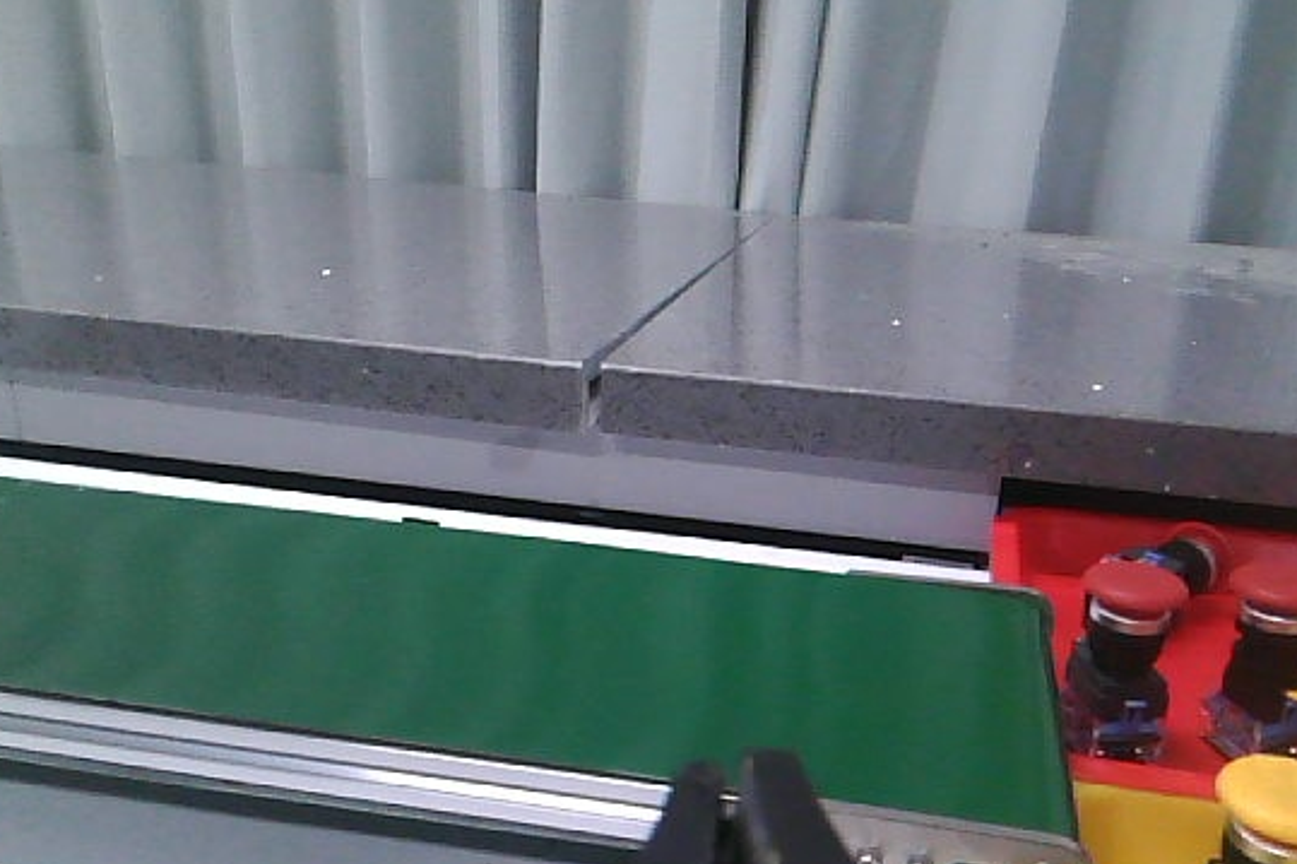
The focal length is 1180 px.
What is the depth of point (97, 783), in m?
0.433
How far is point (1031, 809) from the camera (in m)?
0.330
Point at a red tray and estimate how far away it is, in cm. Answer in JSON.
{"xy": [1040, 542], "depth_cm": 62.9}
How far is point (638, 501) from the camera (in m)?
0.672
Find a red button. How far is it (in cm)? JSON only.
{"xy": [1132, 588], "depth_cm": 44.5}
